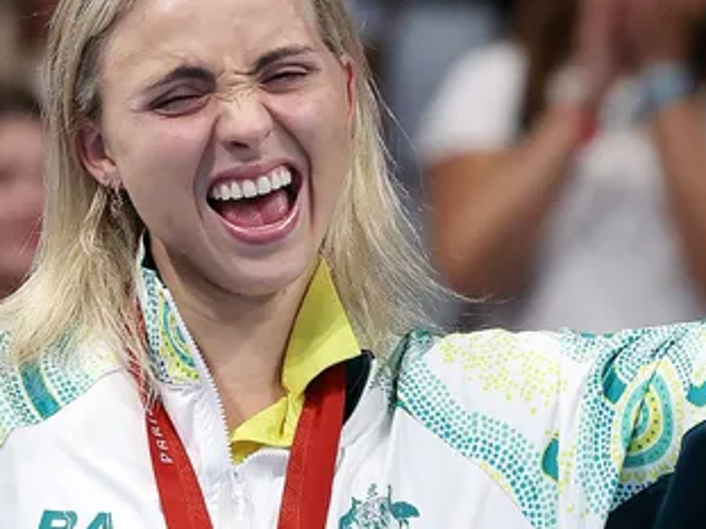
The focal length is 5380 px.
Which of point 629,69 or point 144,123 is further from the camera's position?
point 629,69

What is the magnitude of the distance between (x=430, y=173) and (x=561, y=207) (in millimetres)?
359

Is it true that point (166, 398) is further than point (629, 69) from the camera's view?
No

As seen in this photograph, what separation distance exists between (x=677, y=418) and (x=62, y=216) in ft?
3.07

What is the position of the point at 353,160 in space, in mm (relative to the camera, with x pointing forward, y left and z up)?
(6304, 0, 122)

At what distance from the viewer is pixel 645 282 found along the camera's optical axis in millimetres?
10881

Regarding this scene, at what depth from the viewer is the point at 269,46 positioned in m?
5.85

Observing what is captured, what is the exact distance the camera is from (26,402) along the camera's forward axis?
5.87 m

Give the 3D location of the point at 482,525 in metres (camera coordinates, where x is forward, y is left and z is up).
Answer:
(5.71, -0.14, -0.28)

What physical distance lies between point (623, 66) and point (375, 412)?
4.92 m

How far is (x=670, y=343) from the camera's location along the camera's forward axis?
5.77 m

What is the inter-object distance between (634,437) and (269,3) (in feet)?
2.10

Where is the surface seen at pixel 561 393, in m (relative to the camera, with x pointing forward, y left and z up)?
(5.80, -0.22, -0.14)

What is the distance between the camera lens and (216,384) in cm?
598

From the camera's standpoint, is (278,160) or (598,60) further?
(598,60)

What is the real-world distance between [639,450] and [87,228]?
819mm

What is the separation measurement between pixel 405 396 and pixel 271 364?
22cm

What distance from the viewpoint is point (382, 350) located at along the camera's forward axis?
19.7ft

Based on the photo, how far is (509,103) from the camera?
1101 centimetres

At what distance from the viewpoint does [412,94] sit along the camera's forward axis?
11433mm

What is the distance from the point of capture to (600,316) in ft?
35.7
